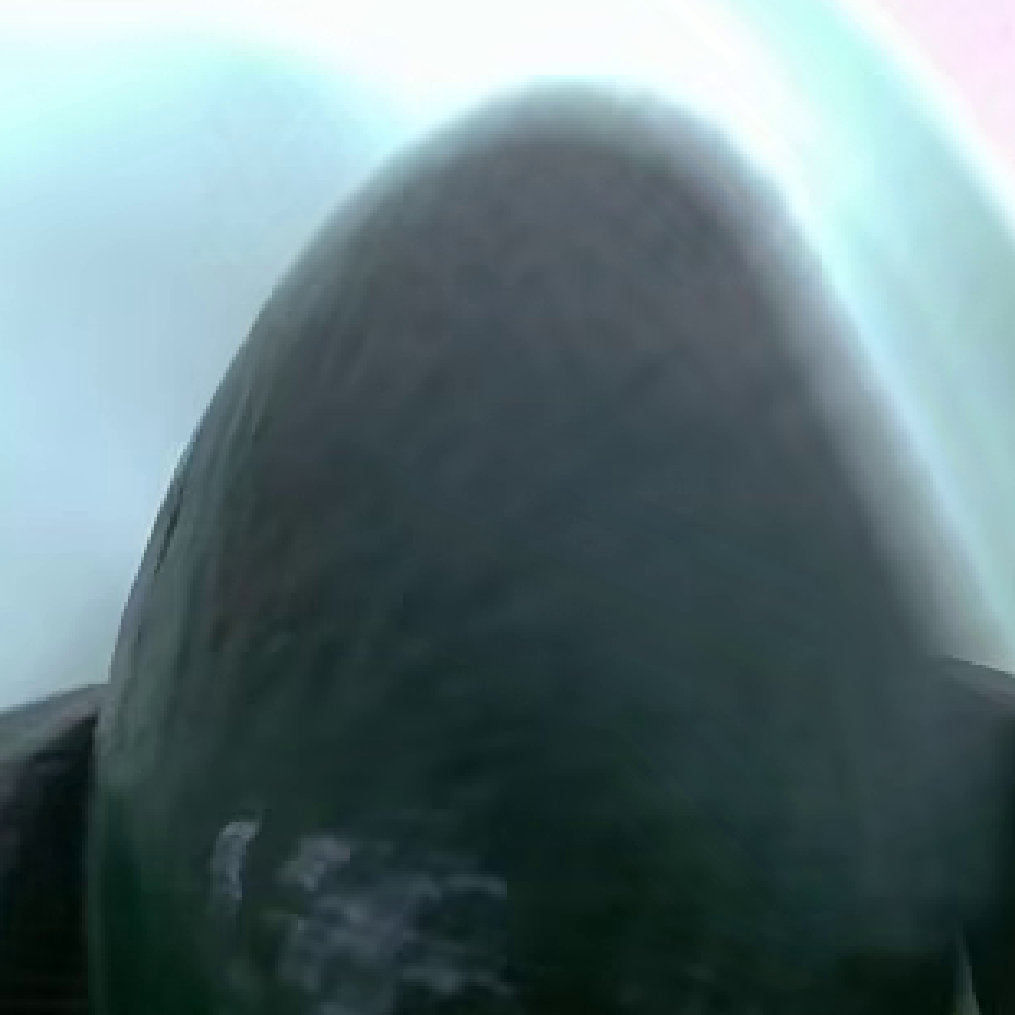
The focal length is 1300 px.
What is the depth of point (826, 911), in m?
0.067
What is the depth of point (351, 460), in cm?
7.1
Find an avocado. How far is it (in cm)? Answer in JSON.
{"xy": [551, 833], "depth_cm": 6.2}
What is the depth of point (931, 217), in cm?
15.4
